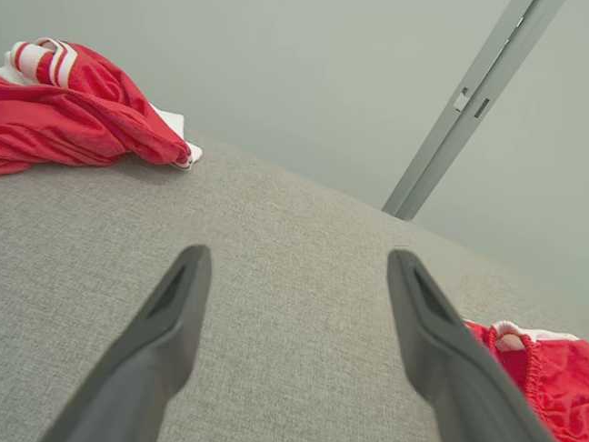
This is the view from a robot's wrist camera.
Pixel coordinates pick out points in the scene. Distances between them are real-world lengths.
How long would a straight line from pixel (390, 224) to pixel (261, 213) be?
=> 0.169 m
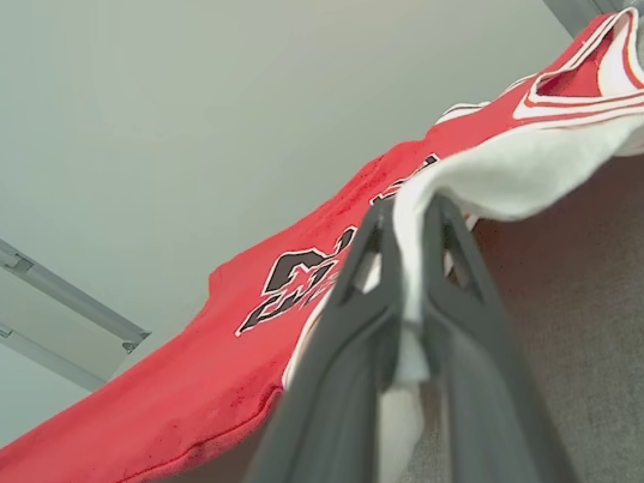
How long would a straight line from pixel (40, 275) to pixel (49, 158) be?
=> 0.274 m
